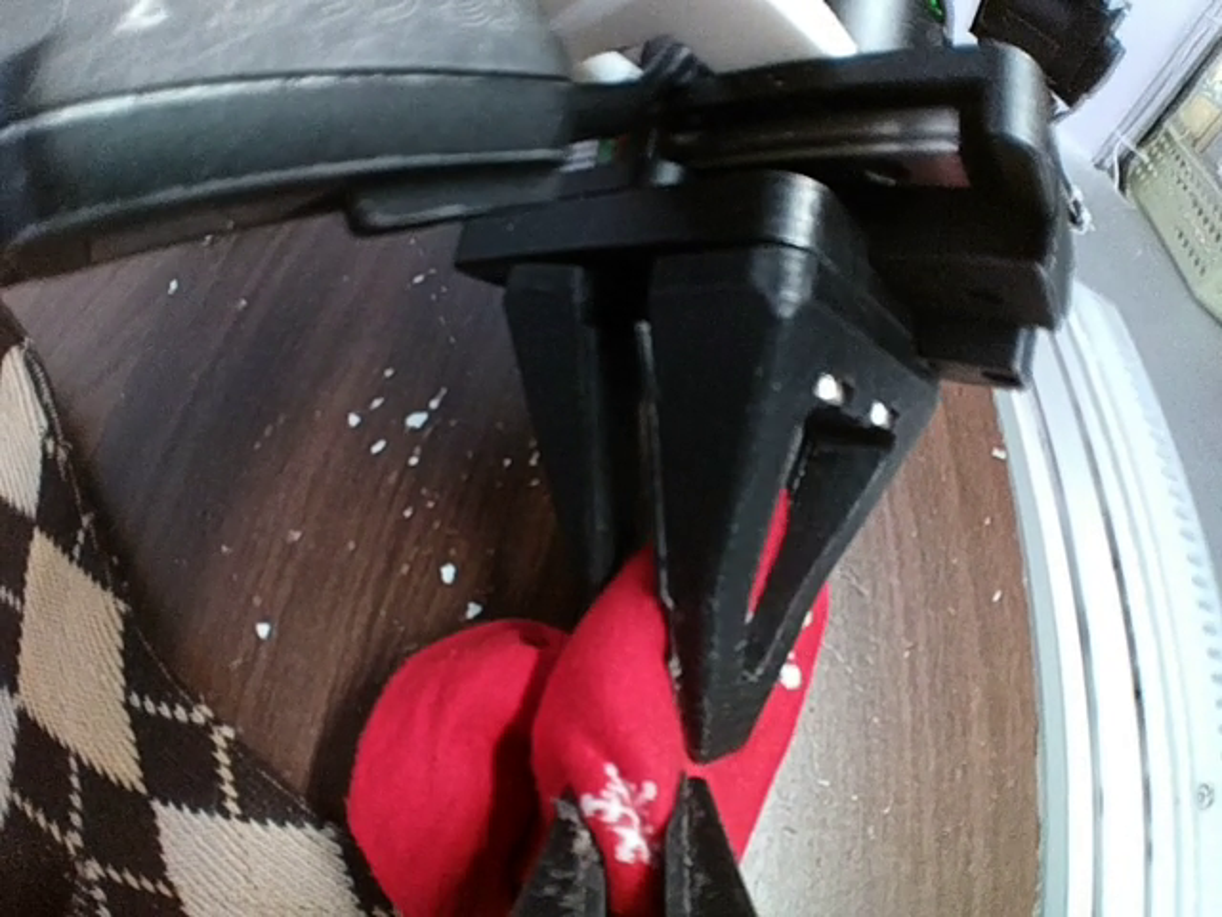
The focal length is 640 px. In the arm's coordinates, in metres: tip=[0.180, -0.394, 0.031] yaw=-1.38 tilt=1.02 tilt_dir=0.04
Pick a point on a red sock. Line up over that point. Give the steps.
Red sock: at (573, 736)
Where the gripper would land: (634, 804)
Offset right in the image: about -0.011 m
Offset up in the image: about 0.009 m
Image right, in the arm's axes = (cos(yaw), sin(yaw)) = (cos(-1.38), sin(-1.38)) = (0.190, -0.982)
Image up, in the arm's axes = (-sin(yaw), cos(yaw)) = (0.982, 0.190)
Move = offset right * image right + offset up * image up = -0.011 * (0.190, -0.982) + 0.009 * (0.982, 0.190) = (0.007, 0.013) m
New position = tip + move = (0.180, -0.394) + (0.007, 0.013) = (0.187, -0.381) m
Length of the move = sqrt(0.007^2 + 0.013^2) = 0.015 m
Lined up before moving (within 0.02 m)? 0.015 < 0.02, so yes
